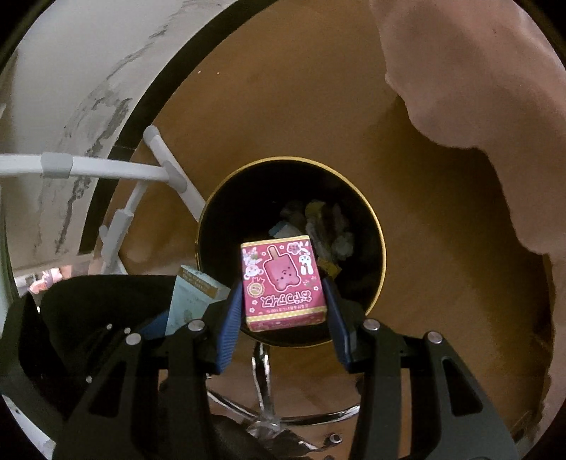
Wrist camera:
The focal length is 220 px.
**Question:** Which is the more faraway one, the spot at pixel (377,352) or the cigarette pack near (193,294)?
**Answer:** I'd go with the cigarette pack near (193,294).

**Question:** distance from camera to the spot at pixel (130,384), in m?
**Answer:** The depth is 0.042 m.

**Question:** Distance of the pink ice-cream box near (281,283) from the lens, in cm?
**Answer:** 11.8 cm from the camera.

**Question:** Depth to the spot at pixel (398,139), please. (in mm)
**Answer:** The depth is 383 mm.

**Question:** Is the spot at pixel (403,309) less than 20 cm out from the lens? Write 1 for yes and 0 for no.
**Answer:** 0

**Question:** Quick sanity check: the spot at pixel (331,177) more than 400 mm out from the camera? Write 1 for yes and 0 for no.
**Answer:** 0

